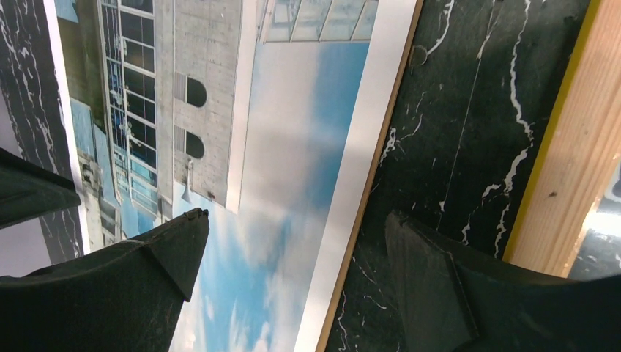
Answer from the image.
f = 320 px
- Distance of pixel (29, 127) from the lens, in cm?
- Maybe 36 cm.
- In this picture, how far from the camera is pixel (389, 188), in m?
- About 0.15 m.
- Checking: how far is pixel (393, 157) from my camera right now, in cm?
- I'd say 14 cm.
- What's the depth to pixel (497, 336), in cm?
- About 6 cm.
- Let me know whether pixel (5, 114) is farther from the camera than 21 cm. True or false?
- true
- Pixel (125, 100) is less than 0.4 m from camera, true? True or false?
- true
